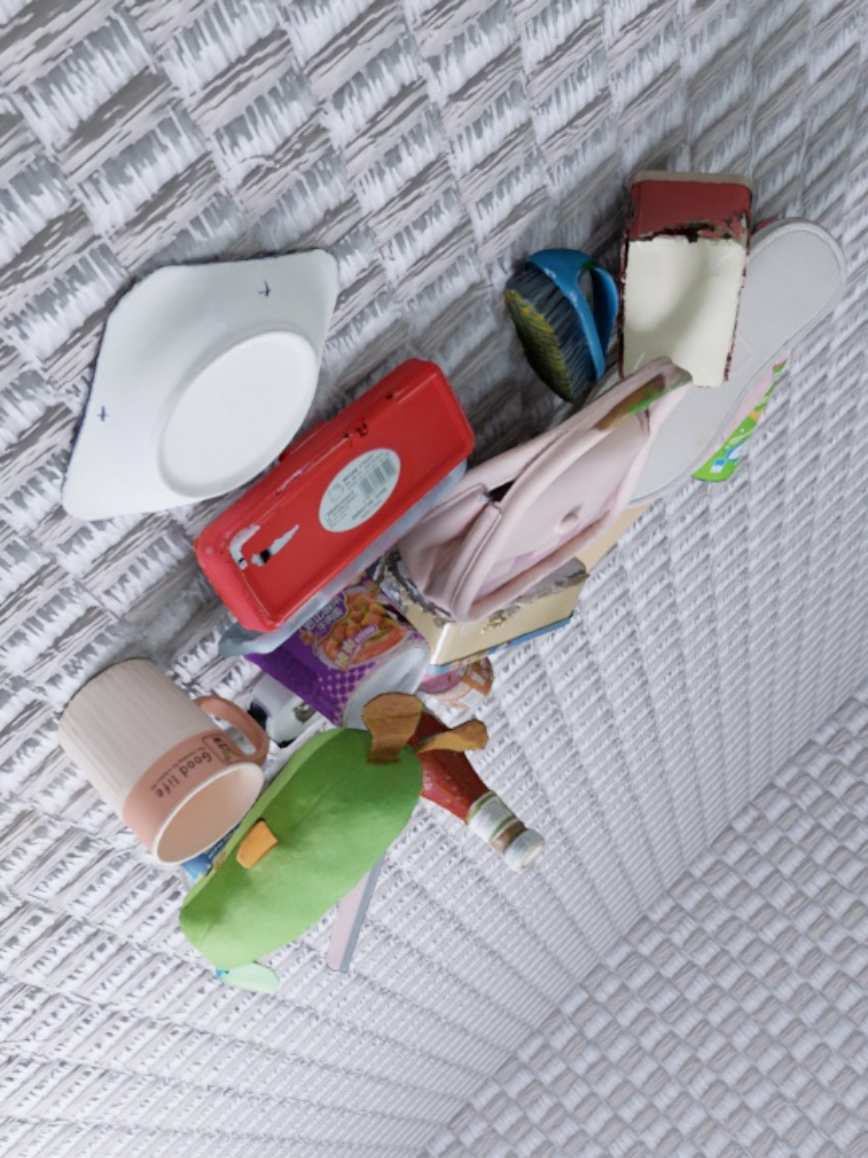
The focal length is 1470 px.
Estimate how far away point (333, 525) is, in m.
0.885
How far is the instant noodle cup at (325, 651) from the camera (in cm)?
102.0
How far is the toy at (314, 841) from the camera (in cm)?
97.6
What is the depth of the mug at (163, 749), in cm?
93.3
